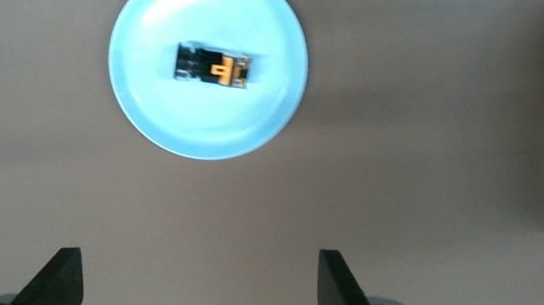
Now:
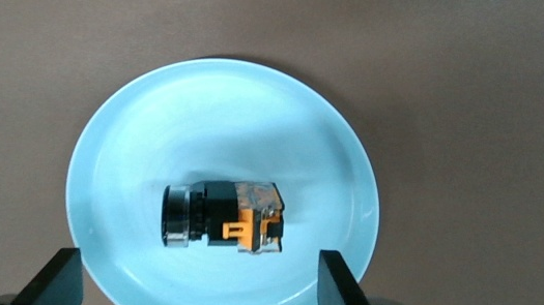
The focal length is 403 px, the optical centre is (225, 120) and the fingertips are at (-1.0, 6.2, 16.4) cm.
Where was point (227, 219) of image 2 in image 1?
[214, 62]
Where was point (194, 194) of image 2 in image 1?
[196, 48]
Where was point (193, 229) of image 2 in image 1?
[193, 67]
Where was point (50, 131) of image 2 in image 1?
[102, 2]
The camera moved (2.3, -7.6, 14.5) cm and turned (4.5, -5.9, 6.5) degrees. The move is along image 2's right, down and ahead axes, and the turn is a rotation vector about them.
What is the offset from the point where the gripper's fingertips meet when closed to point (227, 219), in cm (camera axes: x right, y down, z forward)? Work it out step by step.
Match in image 1: (214, 62)
Lens distortion: small
Without the rotation = (214, 62) rotated by (-4.5, 5.9, -6.5) degrees = (251, 93)
Disparity in y = 93 - 219 = -126 px
Pixels from centre = 93 - 120 = -27 px
Depth = (focal length × move down - pixels from centre × move ahead) / disparity = (403 × (-7.6) - (-27) × 14.5) / (-126) = (-3062.8 - (-391.5)) / (-126) = -2671.3 / (-126) = 21.2 cm
Right of the camera = (x - centre x) × depth / focal length = (227 - 225) × 21.2 / 403 = 0.1 cm
Down from the camera = (y - centre y) × depth / focal length = (219 - 120) × 21.2 / 403 = 5.2 cm
From the fingertips = (right, down, depth) - fingertips = (0.1, 5.2, 21.2) - (-1.0, 6.2, 16.4) = (1.1, -1.0, 4.8) cm
Between the fingers? no
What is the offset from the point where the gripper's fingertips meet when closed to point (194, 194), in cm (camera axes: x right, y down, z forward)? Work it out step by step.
Match in image 1: (196, 48)
Lens distortion: small
Without the rotation = (196, 48) rotated by (-4.5, 5.9, -6.5) degrees = (231, 82)
Disparity in y = 82 - 194 = -112 px
Pixels from centre = 82 - 120 = -38 px
Depth = (focal length × move down - pixels from centre × move ahead) / disparity = (403 × (-7.6) - (-38) × 14.5) / (-112) = (-3062.8 - (-551)) / (-112) = -2511.8 / (-112) = 22.4 cm
Right of the camera = (x - centre x) × depth / focal length = (194 - 225) × 22.4 / 403 = -1.7 cm
Down from the camera = (y - centre y) × depth / focal length = (194 - 120) × 22.4 / 403 = 4.1 cm
From the fingertips = (right, down, depth) - fingertips = (-1.7, 4.1, 22.4) - (-1.0, 6.2, 16.4) = (-0.7, -2.1, 6.0) cm
Between the fingers? no
